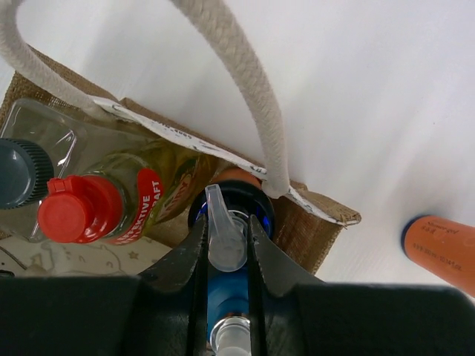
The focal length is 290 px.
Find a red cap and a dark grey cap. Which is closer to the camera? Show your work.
Red cap: at (78, 208), depth: about 11.3 cm
Dark grey cap: at (15, 173), depth: about 13.5 cm
Compare the depths: 11.3 < 13.5
Answer: red cap
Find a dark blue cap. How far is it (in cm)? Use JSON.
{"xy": [257, 198], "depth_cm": 17.9}
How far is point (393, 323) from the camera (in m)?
0.031
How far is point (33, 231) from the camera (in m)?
0.158
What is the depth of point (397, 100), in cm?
30.9
